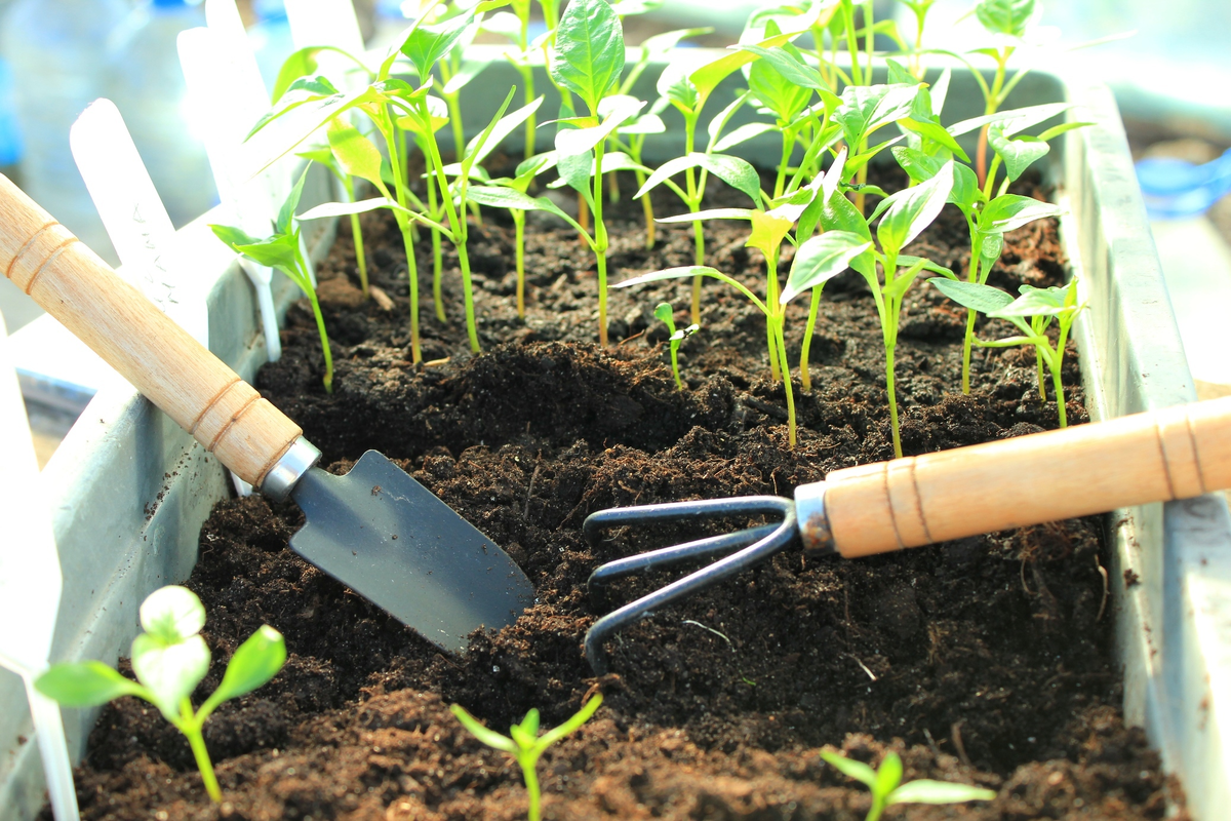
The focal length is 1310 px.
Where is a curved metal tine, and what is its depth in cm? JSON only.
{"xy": [690, 585], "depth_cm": 31.5}
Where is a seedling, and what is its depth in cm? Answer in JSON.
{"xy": [891, 259], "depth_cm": 33.8}
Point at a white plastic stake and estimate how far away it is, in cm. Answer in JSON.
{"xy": [135, 222], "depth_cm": 36.7}
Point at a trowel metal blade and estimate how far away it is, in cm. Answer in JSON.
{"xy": [406, 551], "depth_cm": 36.5}
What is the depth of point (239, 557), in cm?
36.6
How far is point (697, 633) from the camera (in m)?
0.34
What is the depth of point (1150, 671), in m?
0.30
